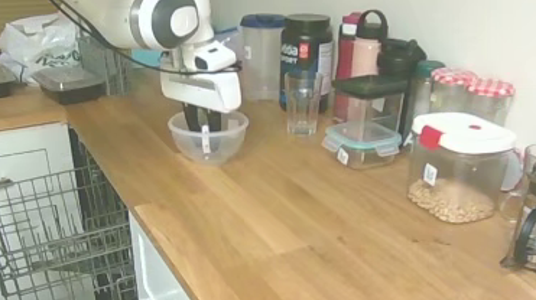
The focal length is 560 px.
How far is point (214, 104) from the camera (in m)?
1.048
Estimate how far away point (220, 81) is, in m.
1.002
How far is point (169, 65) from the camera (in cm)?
109.6
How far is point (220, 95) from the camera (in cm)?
102.4
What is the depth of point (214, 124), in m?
1.094
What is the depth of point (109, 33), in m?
0.961
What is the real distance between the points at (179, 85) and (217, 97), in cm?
10.9
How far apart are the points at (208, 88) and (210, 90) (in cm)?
0.4
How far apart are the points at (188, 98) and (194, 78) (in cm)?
5.0
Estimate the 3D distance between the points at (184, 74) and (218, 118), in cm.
10.7
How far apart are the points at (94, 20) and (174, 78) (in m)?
0.206
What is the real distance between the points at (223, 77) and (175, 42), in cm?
11.1
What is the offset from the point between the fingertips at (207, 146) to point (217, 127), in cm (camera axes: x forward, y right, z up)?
-5.2, 2.3, 3.0
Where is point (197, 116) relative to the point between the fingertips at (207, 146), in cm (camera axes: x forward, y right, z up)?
-1.2, -2.0, 6.0
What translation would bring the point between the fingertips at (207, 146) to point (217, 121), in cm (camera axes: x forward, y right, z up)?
-6.0, 2.4, 4.0
